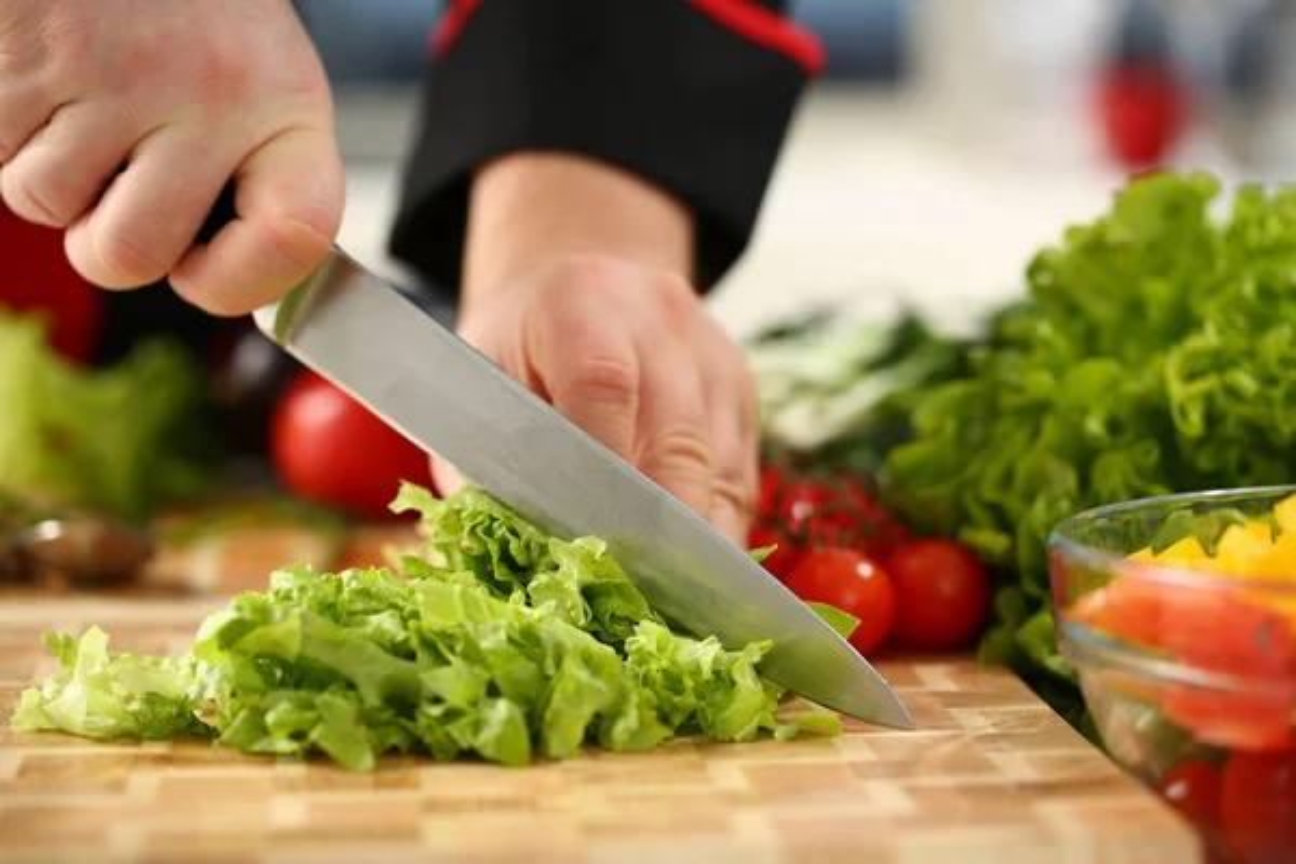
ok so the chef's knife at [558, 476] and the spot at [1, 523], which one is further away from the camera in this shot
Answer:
spot at [1, 523]
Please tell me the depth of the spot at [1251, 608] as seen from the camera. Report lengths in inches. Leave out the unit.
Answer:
24.4
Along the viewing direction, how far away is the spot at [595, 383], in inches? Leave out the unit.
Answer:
29.3
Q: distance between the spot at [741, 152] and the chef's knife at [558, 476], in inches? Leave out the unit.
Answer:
9.6
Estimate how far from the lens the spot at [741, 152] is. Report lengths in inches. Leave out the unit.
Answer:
36.4
